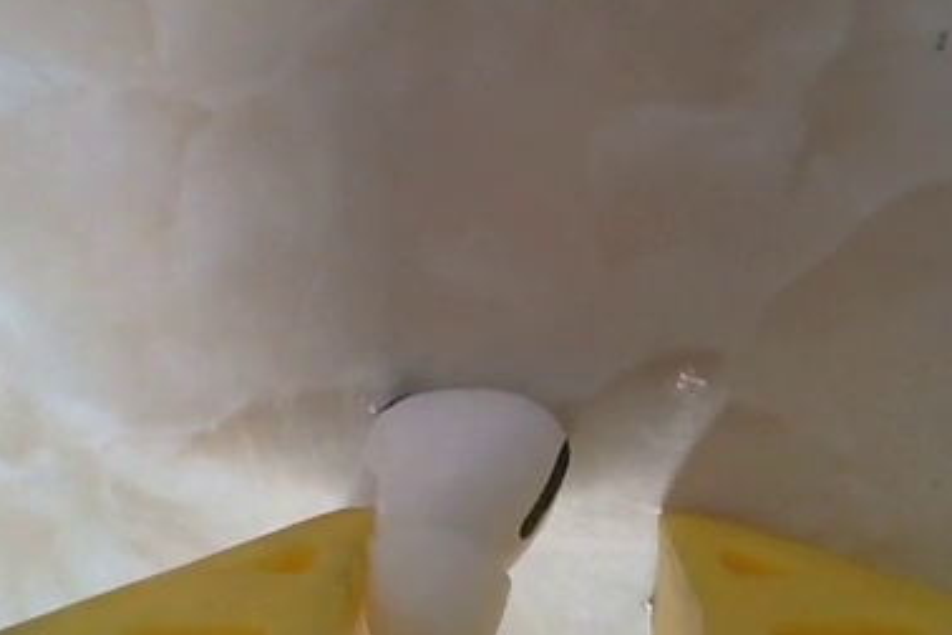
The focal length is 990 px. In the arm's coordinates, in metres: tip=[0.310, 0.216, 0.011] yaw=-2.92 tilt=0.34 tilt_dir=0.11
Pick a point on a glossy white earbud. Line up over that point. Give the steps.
Glossy white earbud: at (467, 467)
Spot straight below the gripper: (520, 556)
Gap right in the picture ~ -0.004 m
Gap up in the picture ~ 0.012 m
Picture right, in the arm's axes = (cos(yaw), sin(yaw)) = (cos(-2.92), sin(-2.92)) = (-0.976, -0.220)
Picture up, in the arm's axes = (-sin(yaw), cos(yaw)) = (0.220, -0.976)
Move = gap right * picture right + gap up * picture up = -0.004 * (-0.976, -0.220) + 0.012 * (0.220, -0.976) = (0.007, -0.011) m
New position = tip + move = (0.310, 0.216) + (0.007, -0.011) = (0.317, 0.205) m
Distance to move = sqrt(0.007**2 + (-0.011)**2) = 0.013 m
Lined up to begin with (within 0.02 m)? 0.013 < 0.02, so yes
